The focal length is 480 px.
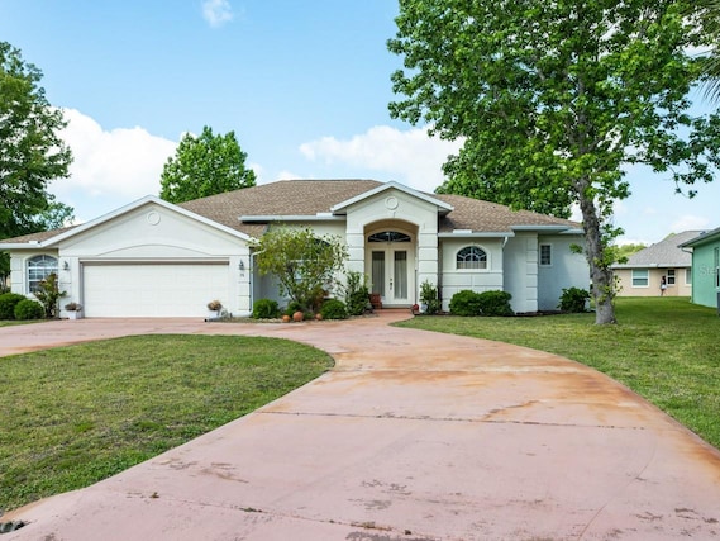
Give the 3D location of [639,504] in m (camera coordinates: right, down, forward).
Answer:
(1.61, 1.35, 2.77)

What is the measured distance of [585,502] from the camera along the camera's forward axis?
2789mm

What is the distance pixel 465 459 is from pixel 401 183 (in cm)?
1364

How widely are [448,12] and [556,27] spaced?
2803 millimetres

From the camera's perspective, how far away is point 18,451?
3.79 metres

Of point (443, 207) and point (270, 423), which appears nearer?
point (270, 423)

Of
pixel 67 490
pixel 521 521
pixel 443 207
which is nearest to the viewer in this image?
pixel 521 521

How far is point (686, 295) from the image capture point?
3441 centimetres

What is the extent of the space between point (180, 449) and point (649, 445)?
370cm

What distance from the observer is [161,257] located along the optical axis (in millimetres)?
16512

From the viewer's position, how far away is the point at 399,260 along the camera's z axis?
1828 centimetres

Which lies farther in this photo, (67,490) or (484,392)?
(484,392)

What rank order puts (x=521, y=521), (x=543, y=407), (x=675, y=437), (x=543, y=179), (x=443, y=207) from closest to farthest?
(x=521, y=521) < (x=675, y=437) < (x=543, y=407) < (x=543, y=179) < (x=443, y=207)

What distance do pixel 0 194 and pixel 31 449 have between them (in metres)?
26.7

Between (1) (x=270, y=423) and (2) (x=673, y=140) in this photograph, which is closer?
(1) (x=270, y=423)

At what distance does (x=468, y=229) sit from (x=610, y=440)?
13.4 metres

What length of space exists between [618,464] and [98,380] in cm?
614

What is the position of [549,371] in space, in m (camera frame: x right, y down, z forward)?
(2.66, 1.42, 6.72)

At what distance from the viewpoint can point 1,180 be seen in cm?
2461

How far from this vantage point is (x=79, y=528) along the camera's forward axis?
2492mm

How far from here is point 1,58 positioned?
2518cm

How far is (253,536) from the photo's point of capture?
2.41m

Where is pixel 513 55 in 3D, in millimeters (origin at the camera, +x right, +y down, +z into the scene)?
(3898, -5477, 12196)
